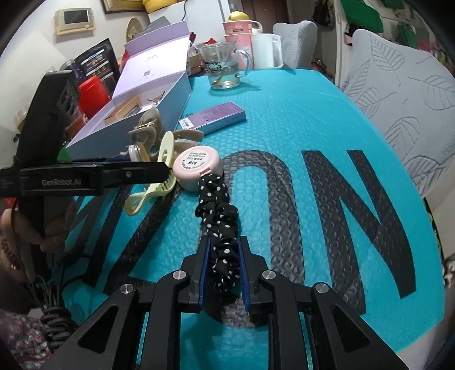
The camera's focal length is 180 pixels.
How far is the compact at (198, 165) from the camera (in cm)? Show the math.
Real span ~ 4.8 cm
Endpoints: (177, 180), (218, 152)
Apparent span = sqrt((218 - 177)**2 + (180 - 152)**2) = 50 px
Distance = focal length * real span / apparent span = 180 * 4.8 / 50 = 17.3 cm
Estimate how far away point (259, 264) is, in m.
0.087
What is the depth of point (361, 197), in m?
0.128
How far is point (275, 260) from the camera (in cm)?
11.6
